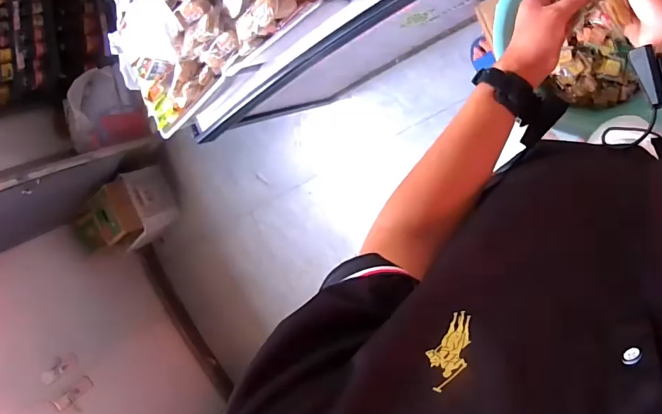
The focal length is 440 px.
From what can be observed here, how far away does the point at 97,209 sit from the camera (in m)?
2.63

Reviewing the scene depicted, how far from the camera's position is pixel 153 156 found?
2.48 m

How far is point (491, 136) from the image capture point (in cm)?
40.8

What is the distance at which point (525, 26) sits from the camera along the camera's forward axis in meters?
0.42

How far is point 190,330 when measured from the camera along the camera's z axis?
10.052 ft

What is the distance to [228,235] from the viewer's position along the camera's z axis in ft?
7.49

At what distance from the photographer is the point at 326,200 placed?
1.86 meters

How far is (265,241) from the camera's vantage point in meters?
2.12
